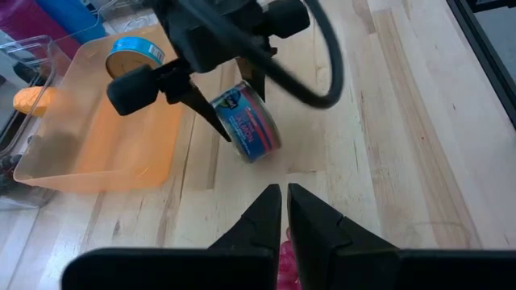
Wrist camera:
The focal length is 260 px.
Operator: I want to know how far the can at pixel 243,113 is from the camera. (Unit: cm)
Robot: It's 25.0 cm away.
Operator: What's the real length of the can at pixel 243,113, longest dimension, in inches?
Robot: My estimate is 2.9 in.
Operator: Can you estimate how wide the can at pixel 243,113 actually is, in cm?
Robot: I'd estimate 4.3 cm.
